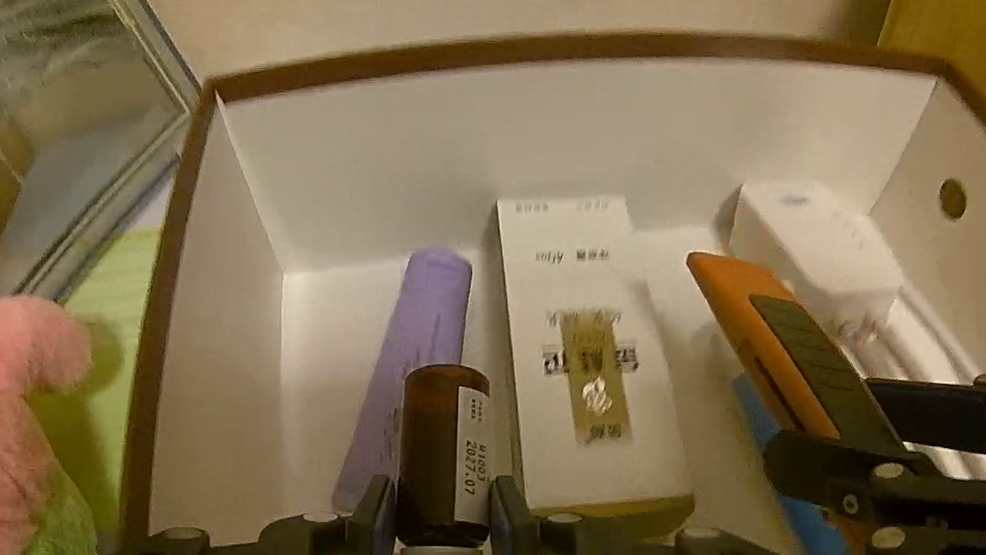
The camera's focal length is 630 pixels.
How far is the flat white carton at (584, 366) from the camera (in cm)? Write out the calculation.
True size ≈ 5.7 cm
Edges: (513, 371), (666, 361)
Apparent size = √((666 - 513)² + (371 - 361)²) = 153 px
Depth = focal length · true size / apparent size = 630 · 5.7 / 153 = 23.5 cm
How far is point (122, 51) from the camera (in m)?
0.29
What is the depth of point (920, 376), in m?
0.24
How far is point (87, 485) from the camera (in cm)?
23.8
